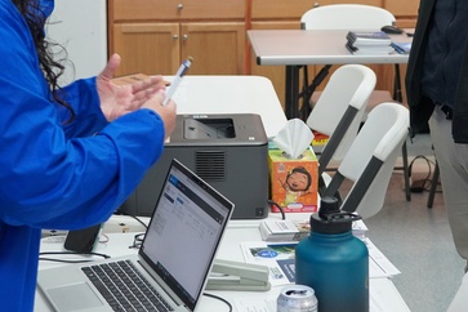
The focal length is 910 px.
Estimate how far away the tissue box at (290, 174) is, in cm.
216.2
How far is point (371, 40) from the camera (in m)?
4.105
